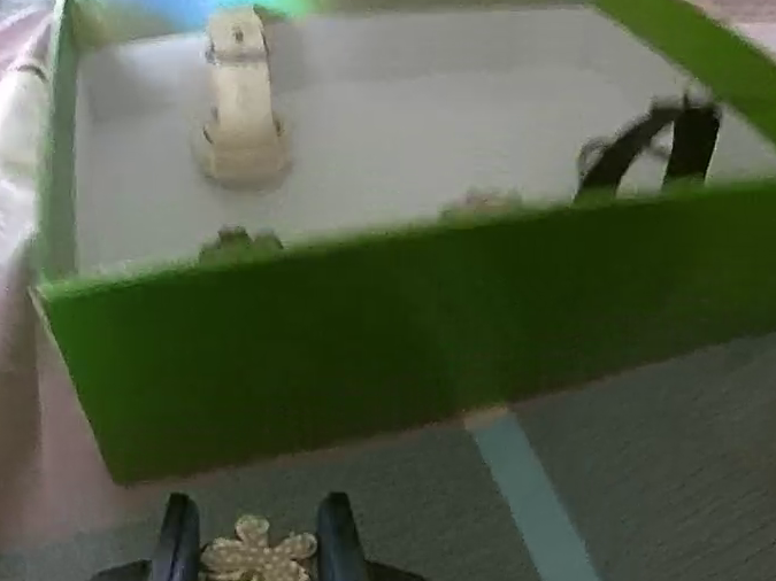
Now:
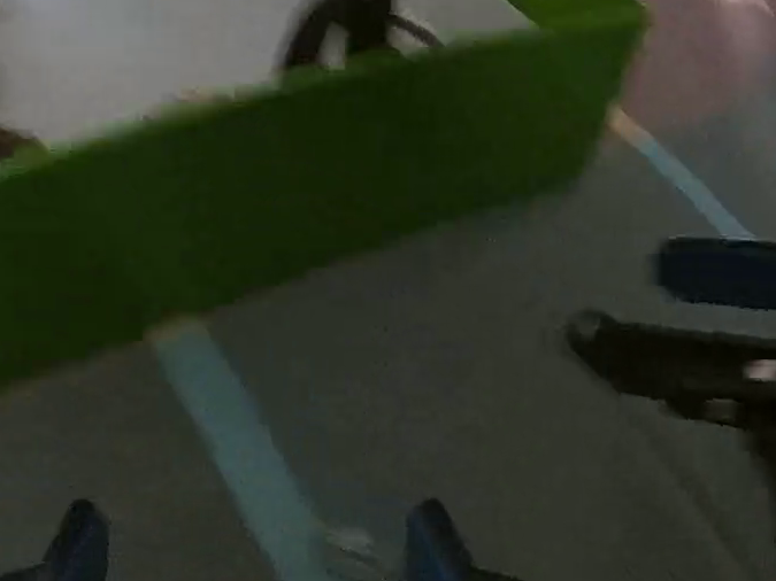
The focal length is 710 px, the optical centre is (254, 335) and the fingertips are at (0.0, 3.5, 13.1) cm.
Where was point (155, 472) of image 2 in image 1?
[469, 548]
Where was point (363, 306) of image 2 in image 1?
[652, 415]
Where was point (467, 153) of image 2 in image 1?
[740, 281]
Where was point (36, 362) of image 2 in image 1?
[356, 424]
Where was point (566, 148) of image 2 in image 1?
out of view
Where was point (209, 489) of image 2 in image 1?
[519, 569]
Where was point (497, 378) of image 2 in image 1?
[765, 496]
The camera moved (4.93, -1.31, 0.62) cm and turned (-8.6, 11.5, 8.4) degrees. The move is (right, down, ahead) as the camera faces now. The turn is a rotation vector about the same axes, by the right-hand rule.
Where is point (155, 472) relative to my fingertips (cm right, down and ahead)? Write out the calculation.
In image 1: (469, 548)
Lens distortion: too large to triangulate
Depth by eye ≈ 17.7 cm
Right of the camera = (x − centre x) × depth / focal length = (155 − 254) × 17.7 / 710 = -2.5 cm
Down from the camera = (y − centre y) × depth / focal length = (472 − 335) × 17.7 / 710 = 3.4 cm
From the fingertips = (right, down, depth) − fingertips = (-2.5, 3.4, 17.7) − (0.0, 3.5, 13.1) = (-2.5, -0.1, 4.6) cm
Between the fingers? no
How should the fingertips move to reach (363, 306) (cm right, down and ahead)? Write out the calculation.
In image 1: (652, 415)
Lens distortion: too large to triangulate
Depth by eye ≈ 20.7 cm
Right of the camera = (x − centre x) × depth / focal length = (363 − 254) × 20.7 / 710 = 3.2 cm
Down from the camera = (y − centre y) × depth / focal length = (306 − 335) × 20.7 / 710 = -0.8 cm
From the fingertips = (right, down, depth) − fingertips = (3.2, -0.8, 20.7) − (0.0, 3.5, 13.1) = (3.2, -4.3, 7.6) cm
Between the fingers? no
